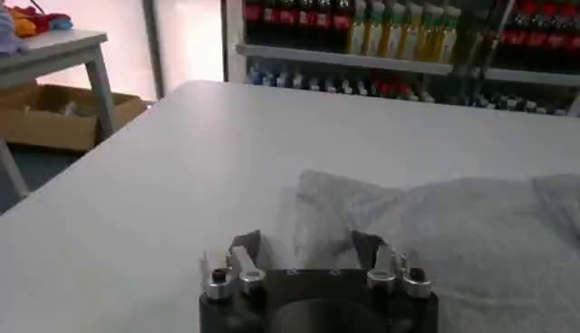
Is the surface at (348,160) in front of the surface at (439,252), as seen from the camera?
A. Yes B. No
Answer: B
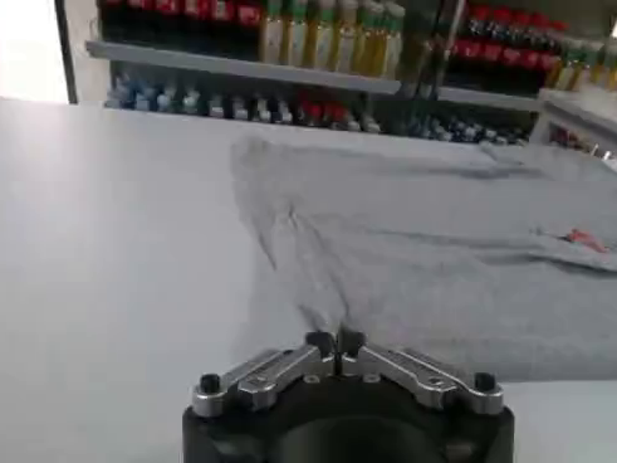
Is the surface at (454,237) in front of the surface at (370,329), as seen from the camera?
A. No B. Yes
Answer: A
